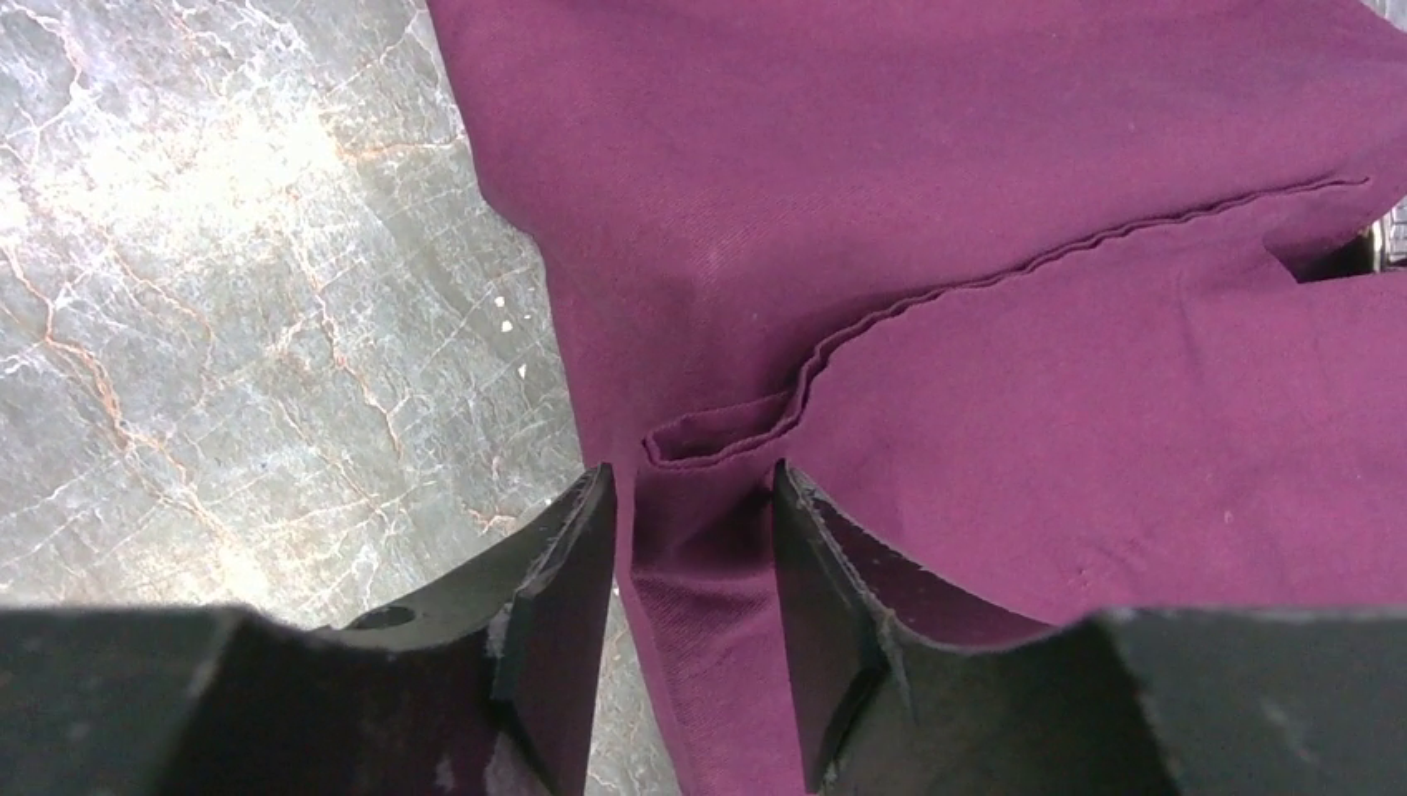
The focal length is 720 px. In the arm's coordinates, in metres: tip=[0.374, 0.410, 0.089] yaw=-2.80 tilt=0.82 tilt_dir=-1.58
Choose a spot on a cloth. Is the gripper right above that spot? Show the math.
Cloth: at (934, 231)
Where the gripper would land: (692, 481)
Offset right in the image ~ 0.055 m
Offset up in the image ~ 0.053 m
Image right, in the arm's axes = (cos(yaw), sin(yaw)) = (cos(-2.80), sin(-2.80)) = (-0.942, -0.335)
Image up, in the arm's axes = (-sin(yaw), cos(yaw)) = (0.335, -0.942)
Move = offset right * image right + offset up * image up = 0.055 * (-0.942, -0.335) + 0.053 * (0.335, -0.942) = (-0.034, -0.068) m
New position = tip + move = (0.374, 0.410) + (-0.034, -0.068) = (0.340, 0.342) m
Length of the move = sqrt((-0.034)**2 + (-0.068)**2) = 0.076 m
Lined up (within 0.02 m)? 0.076 >= 0.02, so no
